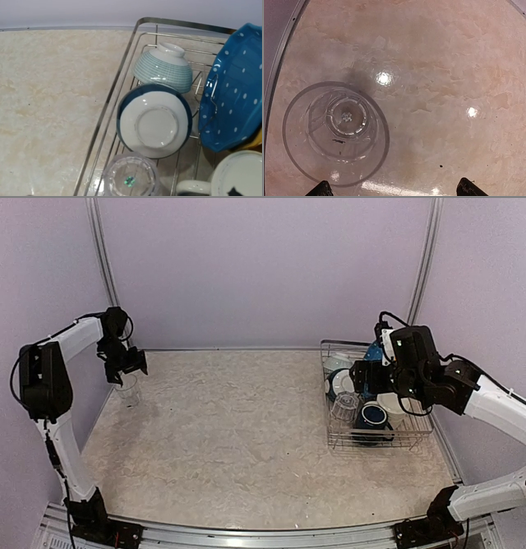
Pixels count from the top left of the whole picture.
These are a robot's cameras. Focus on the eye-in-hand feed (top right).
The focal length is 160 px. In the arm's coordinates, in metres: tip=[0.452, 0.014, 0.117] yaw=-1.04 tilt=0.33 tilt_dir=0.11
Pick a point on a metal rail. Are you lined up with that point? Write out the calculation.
Metal rail: at (273, 75)
Going straight down, the gripper lands at: (380, 135)
Error right in the image ≈ -0.157 m
Error up in the image ≈ 0.091 m
Image right, in the arm's axes = (cos(yaw), sin(yaw)) = (cos(-1.04), sin(-1.04)) = (0.506, -0.862)
Image up, in the arm's axes = (-sin(yaw), cos(yaw)) = (0.862, 0.506)
Move = error right * image right + error up * image up = -0.157 * (0.506, -0.862) + 0.091 * (0.862, 0.506) = (-0.001, 0.181) m
New position = tip + move = (0.452, 0.014) + (-0.001, 0.181) = (0.451, 0.195) m
Distance to move = sqrt((-0.001)^2 + 0.181^2) = 0.181 m
Lined up (within 0.02 m)? 0.181 >= 0.02, so no
